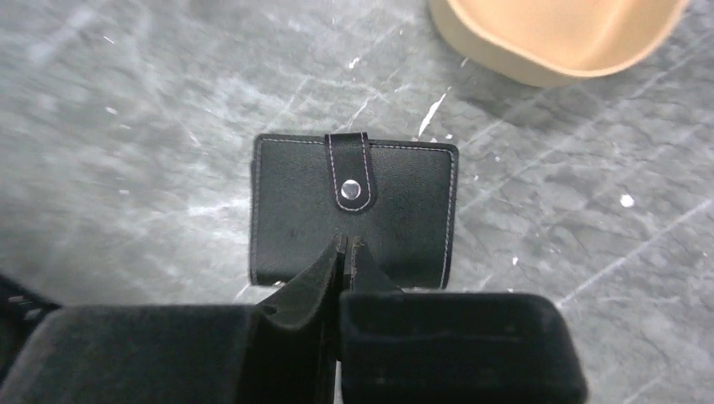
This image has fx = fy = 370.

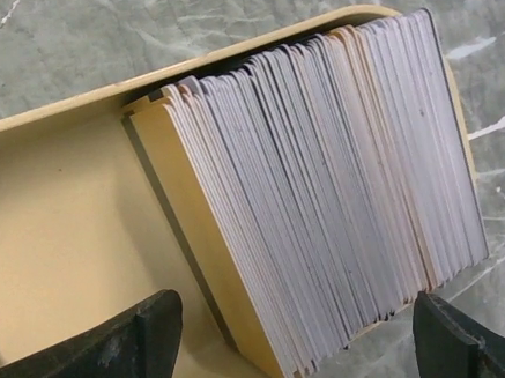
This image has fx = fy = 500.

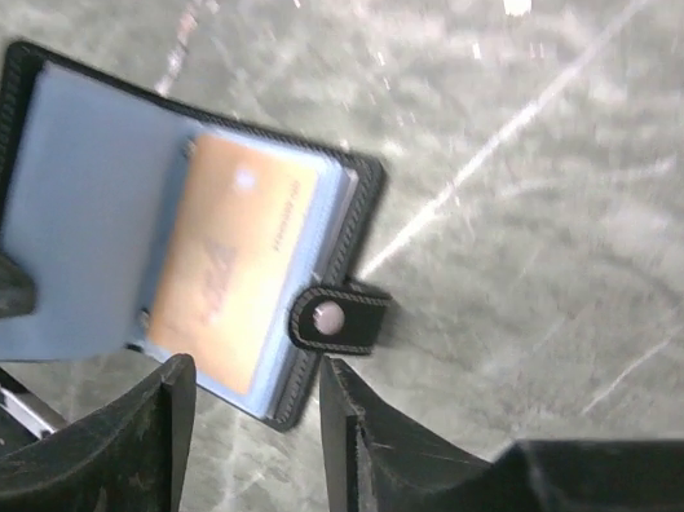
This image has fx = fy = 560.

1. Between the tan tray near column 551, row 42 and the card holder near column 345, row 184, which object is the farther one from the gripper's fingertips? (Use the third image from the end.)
tan tray
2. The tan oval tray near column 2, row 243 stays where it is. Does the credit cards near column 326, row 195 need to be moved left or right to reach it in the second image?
left
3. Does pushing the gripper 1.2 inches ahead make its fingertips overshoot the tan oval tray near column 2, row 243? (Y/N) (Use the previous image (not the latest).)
Y
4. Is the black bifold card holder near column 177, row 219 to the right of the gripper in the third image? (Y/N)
N
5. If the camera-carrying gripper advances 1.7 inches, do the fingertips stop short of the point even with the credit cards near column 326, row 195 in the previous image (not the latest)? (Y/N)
N
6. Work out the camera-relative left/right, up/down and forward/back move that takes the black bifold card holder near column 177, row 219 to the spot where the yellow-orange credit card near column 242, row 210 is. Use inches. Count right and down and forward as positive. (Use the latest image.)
[1.0, 0.0, -0.6]
